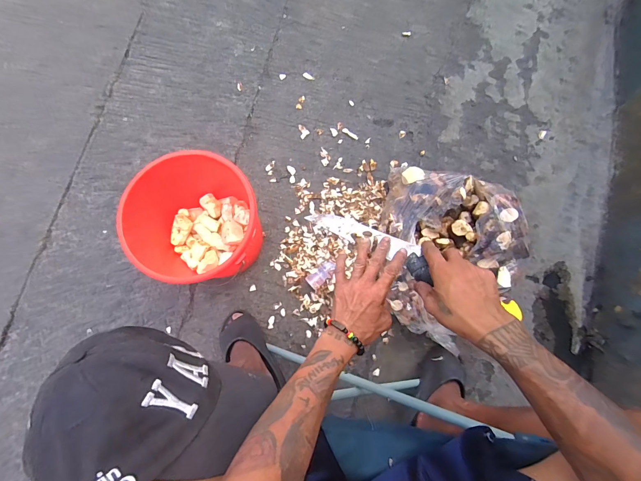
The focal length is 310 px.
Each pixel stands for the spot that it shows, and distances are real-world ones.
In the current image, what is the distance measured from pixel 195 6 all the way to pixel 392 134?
0.730m

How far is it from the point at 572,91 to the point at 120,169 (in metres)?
1.356

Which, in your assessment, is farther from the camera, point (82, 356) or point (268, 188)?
point (268, 188)

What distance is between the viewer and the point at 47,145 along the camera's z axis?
899mm

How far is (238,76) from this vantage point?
3.068 ft

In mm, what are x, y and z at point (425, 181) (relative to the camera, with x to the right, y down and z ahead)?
(252, -141, 749)

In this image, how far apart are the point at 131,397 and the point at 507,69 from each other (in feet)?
3.852

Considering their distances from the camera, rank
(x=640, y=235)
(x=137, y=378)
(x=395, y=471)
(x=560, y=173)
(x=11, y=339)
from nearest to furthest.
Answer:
(x=137, y=378), (x=395, y=471), (x=640, y=235), (x=11, y=339), (x=560, y=173)

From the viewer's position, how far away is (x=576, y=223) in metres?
0.884

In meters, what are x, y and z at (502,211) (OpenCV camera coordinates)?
(0.410, -0.067, 0.707)

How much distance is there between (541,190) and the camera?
89.8 centimetres

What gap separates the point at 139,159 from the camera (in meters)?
0.892

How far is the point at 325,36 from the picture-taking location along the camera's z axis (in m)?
0.946

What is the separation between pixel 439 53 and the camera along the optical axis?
93.2 cm

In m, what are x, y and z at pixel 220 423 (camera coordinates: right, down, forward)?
(-0.109, 0.200, 0.344)

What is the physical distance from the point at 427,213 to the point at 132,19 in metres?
1.047

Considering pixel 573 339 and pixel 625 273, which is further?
pixel 573 339

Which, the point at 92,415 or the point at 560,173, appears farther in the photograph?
the point at 560,173

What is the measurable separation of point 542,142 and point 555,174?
3.95 inches

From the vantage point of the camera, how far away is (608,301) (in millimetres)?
775

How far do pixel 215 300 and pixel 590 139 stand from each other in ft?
3.866

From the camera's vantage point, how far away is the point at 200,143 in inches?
35.44

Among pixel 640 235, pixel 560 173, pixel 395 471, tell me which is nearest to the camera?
pixel 395 471
